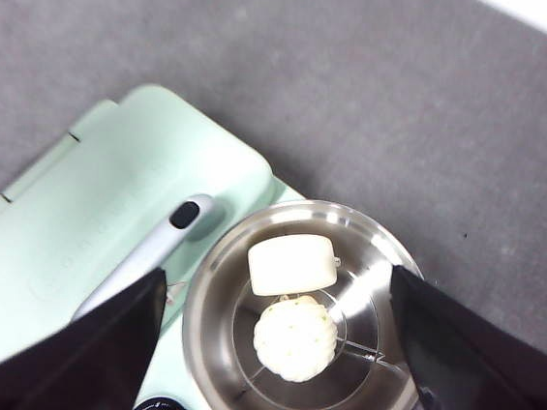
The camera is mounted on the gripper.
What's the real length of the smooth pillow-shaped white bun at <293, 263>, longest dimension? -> Approx. 6.4cm.
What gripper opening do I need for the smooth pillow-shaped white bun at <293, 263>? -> Approx. 4.0cm.
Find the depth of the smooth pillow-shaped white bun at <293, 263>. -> Approx. 29.8cm.
